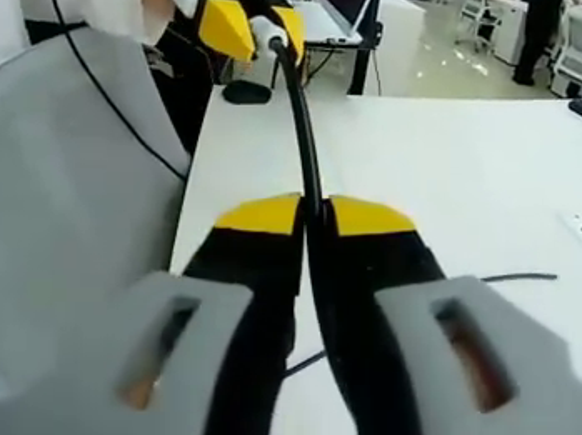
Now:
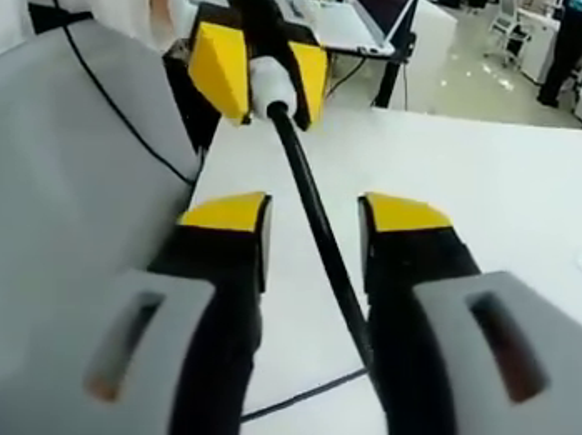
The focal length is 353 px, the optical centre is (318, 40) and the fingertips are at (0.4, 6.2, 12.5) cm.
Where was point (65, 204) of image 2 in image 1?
[72, 201]
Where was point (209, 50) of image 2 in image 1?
[218, 14]
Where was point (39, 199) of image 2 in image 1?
[49, 197]
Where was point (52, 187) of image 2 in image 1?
[58, 186]
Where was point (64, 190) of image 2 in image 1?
[69, 189]
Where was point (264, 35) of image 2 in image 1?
[253, 4]
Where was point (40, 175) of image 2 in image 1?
[50, 174]
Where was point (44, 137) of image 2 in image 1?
[51, 137]
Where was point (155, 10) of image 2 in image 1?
[149, 6]
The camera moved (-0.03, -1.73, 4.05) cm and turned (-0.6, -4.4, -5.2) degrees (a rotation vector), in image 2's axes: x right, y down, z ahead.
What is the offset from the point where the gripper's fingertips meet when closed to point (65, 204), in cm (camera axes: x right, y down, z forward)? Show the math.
Match in image 1: (72, 201)
Lens distortion: too large to triangulate
Depth ≈ 22.9 cm
Right of the camera ≈ -22.5 cm
Down from the camera ≈ 14.6 cm
Offset = (right, down, depth) − fingertips = (-22.5, 14.6, 22.9) − (0.4, 6.2, 12.5) = (-22.9, 8.4, 10.4) cm
Between the fingers? no
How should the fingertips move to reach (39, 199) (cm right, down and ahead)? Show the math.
Match in image 1: (49, 197)
Lens distortion: too large to triangulate
Depth ≈ 20.1 cm
Right of the camera ≈ -23.2 cm
Down from the camera ≈ 13.2 cm
Offset = (right, down, depth) − fingertips = (-23.2, 13.2, 20.1) − (0.4, 6.2, 12.5) = (-23.6, 7.0, 7.6) cm
Between the fingers? no
